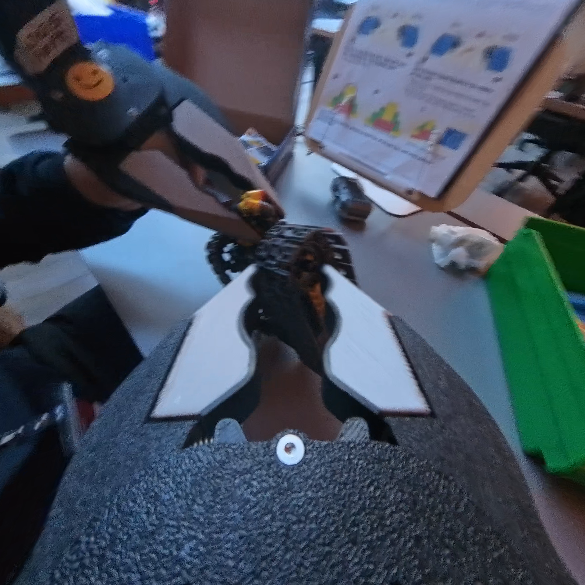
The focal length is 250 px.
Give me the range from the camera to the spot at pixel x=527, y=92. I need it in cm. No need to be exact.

It's 32 cm away.

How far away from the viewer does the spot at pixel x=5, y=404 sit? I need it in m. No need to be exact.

0.21 m.

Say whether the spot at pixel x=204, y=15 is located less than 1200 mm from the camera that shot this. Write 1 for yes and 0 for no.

1

